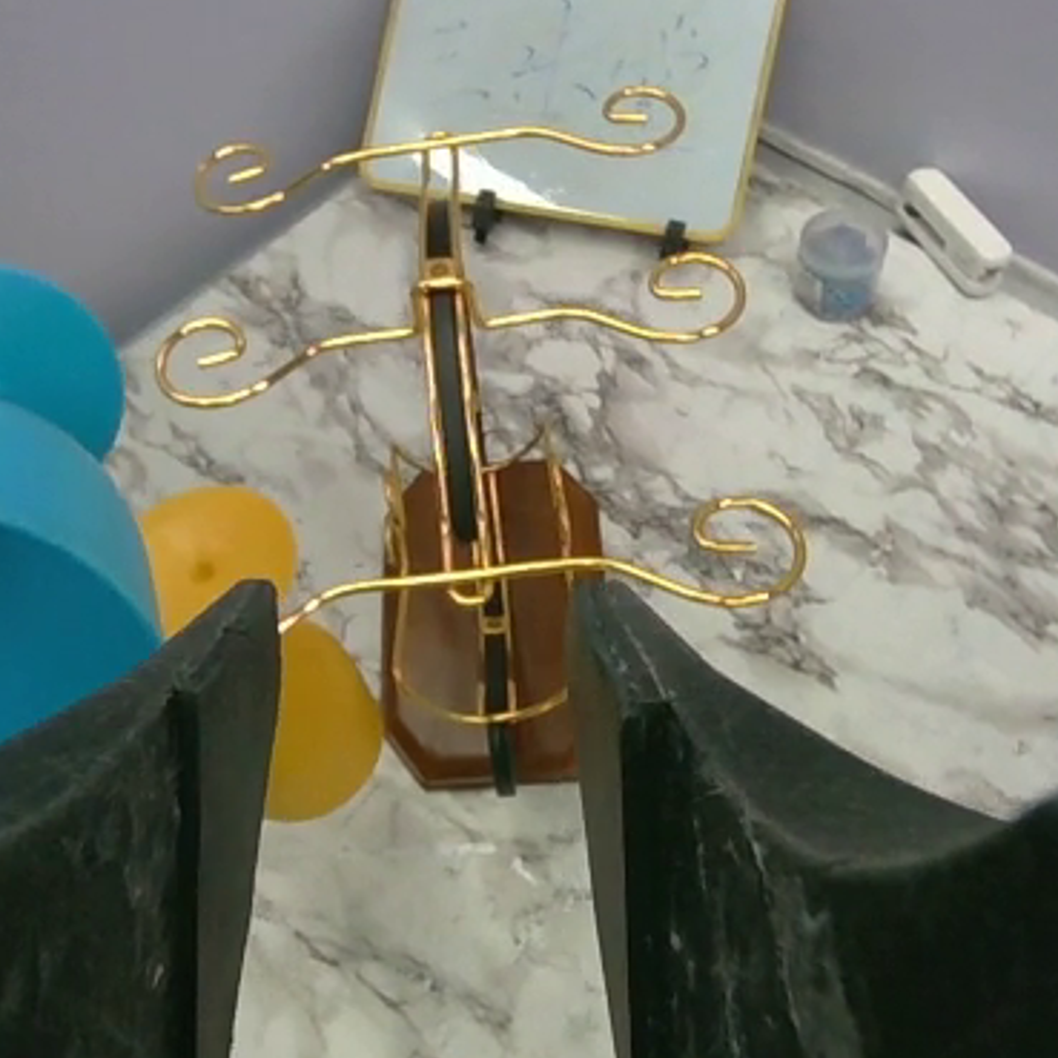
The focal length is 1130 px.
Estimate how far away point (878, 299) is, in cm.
80.9
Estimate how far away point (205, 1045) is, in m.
0.104
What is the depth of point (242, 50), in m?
0.838
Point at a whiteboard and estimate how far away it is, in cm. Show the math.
Location: (511, 24)
Endpoints: (385, 45), (762, 103)
Apparent span = √((762 - 385)² + (103 - 45)²) = 381 px
Real span ≈ 29.6 cm
Distance from the camera = focal length · real span / apparent span = 1130 · 29.6 / 381 = 87.8 cm
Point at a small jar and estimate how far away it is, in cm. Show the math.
Location: (844, 250)
Endpoints: (824, 319), (850, 216)
Apparent span = √((850 - 824)² + (319 - 216)²) = 106 px
Real span ≈ 7.4 cm
Distance from the camera = focal length · real span / apparent span = 1130 · 7.4 / 106 = 78.9 cm
